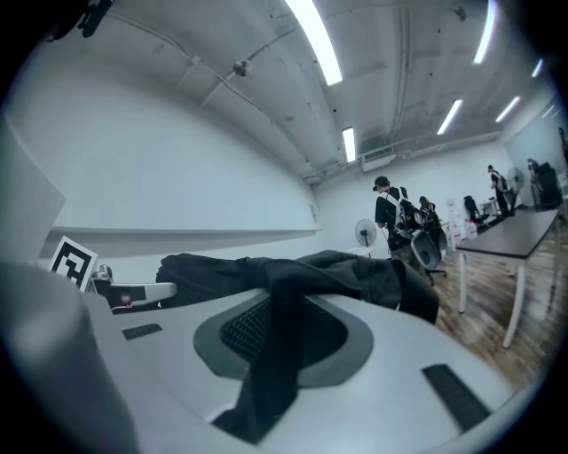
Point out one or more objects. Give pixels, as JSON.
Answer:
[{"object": "fabric", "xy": [275, 354]}]

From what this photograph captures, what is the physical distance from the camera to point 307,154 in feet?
10.25

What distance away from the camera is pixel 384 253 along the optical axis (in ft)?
10.71

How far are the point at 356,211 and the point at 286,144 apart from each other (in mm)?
2789

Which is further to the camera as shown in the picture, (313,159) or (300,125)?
(313,159)

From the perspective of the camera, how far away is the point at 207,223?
3.419 feet

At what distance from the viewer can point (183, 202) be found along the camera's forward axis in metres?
0.90

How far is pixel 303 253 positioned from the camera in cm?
275.9

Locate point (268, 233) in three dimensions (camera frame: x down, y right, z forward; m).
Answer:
(0.129, -0.245, 1.943)

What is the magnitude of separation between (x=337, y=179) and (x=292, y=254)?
3.10 m

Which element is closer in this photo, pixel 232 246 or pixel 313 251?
pixel 232 246

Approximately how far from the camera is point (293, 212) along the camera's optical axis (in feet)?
8.53

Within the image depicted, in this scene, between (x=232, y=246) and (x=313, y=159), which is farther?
(x=313, y=159)

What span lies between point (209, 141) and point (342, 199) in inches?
150.47

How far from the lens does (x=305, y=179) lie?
401.3 centimetres

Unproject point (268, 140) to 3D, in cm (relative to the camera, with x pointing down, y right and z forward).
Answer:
(-158.7, -31.3, 225.6)

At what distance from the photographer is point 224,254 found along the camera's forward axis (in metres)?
1.24

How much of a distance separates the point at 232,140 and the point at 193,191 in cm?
106.6
